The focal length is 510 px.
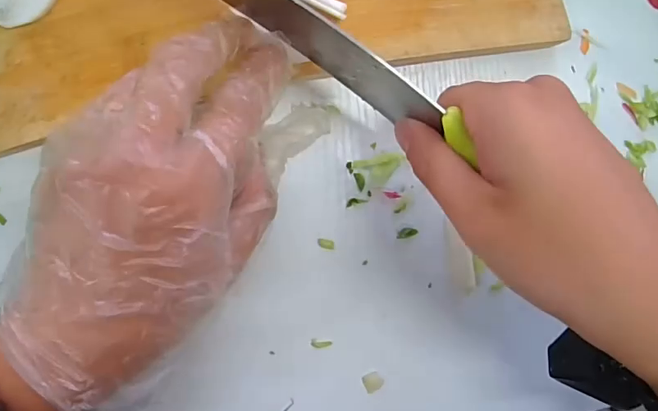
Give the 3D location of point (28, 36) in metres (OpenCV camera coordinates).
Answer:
(-0.136, -0.084, 0.197)

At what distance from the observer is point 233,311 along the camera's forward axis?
0.779ft

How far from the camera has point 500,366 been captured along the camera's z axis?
0.265 m

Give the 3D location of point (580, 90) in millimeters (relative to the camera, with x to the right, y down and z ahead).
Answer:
(151, -67, 265)

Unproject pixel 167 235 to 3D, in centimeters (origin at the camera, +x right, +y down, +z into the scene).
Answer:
(-5.1, 1.0, 15.5)

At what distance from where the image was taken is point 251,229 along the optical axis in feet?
0.647

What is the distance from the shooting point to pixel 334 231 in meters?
0.244

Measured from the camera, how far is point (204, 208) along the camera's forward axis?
16.0cm

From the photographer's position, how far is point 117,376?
16.1cm

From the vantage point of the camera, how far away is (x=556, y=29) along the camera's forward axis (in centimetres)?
24.2

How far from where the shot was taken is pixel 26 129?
0.655ft

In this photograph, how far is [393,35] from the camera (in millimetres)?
226
